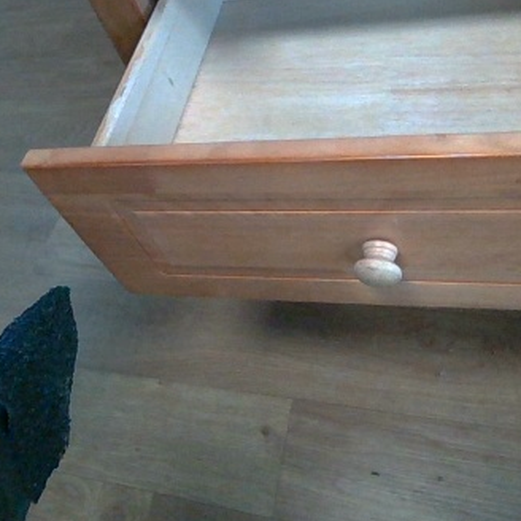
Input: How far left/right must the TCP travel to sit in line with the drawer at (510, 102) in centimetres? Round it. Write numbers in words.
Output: fifteen centimetres right
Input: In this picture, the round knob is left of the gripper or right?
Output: right
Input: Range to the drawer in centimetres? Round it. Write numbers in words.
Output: forty-one centimetres
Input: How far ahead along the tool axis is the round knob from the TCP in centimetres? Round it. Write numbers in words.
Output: seventeen centimetres
